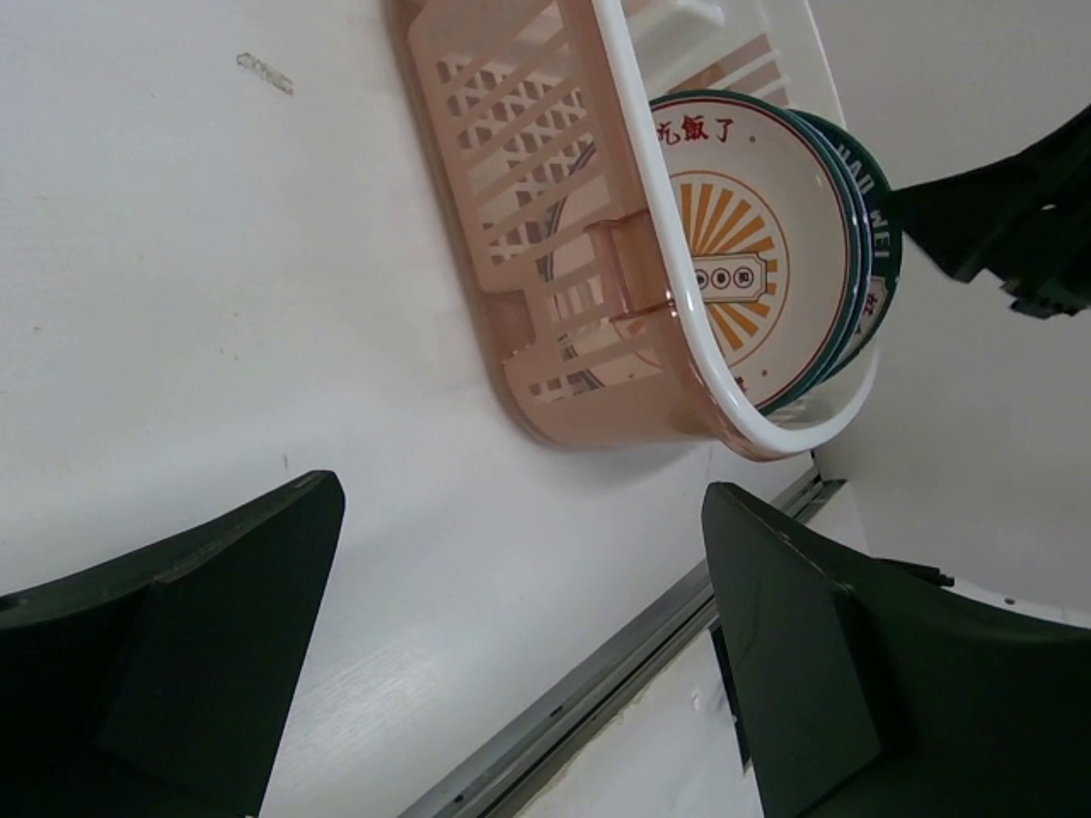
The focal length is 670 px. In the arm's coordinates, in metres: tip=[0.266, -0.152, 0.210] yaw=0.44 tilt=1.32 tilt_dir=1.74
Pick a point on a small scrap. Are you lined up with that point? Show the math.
Small scrap: pixel (263, 70)
Going straight down, the gripper lands at: (192, 555)
Error right in the image ≈ -0.010 m (measured in the arm's xy plane; from this camera angle, the point appears right of the landing spot)
Error up in the image ≈ 0.249 m
Image right, in the arm's axes = (cos(yaw), sin(yaw)) = (cos(0.44), sin(0.44)) = (0.905, 0.426)
Image up, in the arm's axes = (-sin(yaw), cos(yaw)) = (-0.426, 0.905)
Move = error right × image right + error up × image up = -0.010 × (0.905, 0.426) + 0.249 × (-0.426, 0.905) = (-0.115, 0.221) m
Target = tip + move = (0.266, -0.152) + (-0.115, 0.221) = (0.151, 0.069) m
Distance to move = √((-0.115)² + 0.221²) = 0.249 m
Lined up (within 0.02 m)? 0.249 ≥ 0.02, so no
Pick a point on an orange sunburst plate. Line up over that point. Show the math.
Orange sunburst plate: pixel (749, 256)
Going straight down, the gripper lands at: (192, 555)
Error right in the image ≈ 0.226 m
Error up in the image ≈ 0.181 m
Image right, in the arm's axes = (cos(yaw), sin(yaw)) = (cos(0.44), sin(0.44)) = (0.905, 0.426)
Image up, in the arm's axes = (-sin(yaw), cos(yaw)) = (-0.426, 0.905)
Move = error right × image right + error up × image up = 0.226 × (0.905, 0.426) + 0.181 × (-0.426, 0.905) = (0.127, 0.260) m
Target = tip + move = (0.266, -0.152) + (0.127, 0.260) = (0.393, 0.108) m
Distance to move = √(0.127² + 0.260²) = 0.289 m
Lined up to begin with (within 0.02 m)? 0.289 ≥ 0.02, so no
